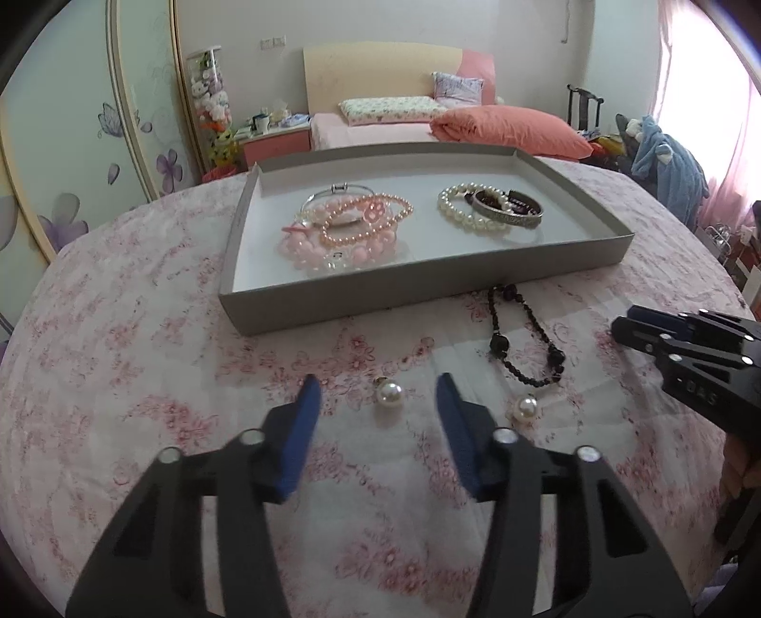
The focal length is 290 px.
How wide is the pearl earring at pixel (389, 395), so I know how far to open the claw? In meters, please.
0.013 m
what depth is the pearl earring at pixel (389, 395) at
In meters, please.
0.127 m
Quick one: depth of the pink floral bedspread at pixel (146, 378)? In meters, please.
0.136 m
